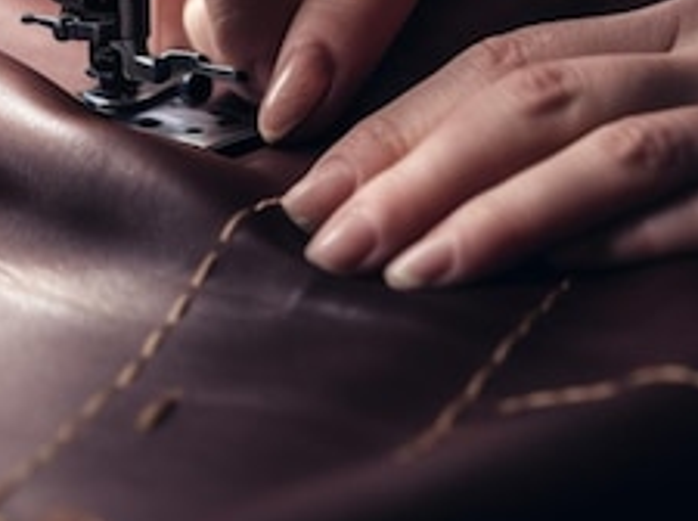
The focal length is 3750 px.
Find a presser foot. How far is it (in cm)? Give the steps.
Location: (162, 91)
Edge pixels: (23, 23), (259, 141)
Apparent size = √((259 − 23)² + (141 − 23)²) = 264 px
Physical size ≈ 6.2 cm
Distance from the camera = focal length × physical size ÷ apparent size = 3750 × 6.2 ÷ 264 = 88.1 cm
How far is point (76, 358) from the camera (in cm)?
77.6
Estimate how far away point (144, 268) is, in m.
0.803
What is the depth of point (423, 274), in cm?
79.6
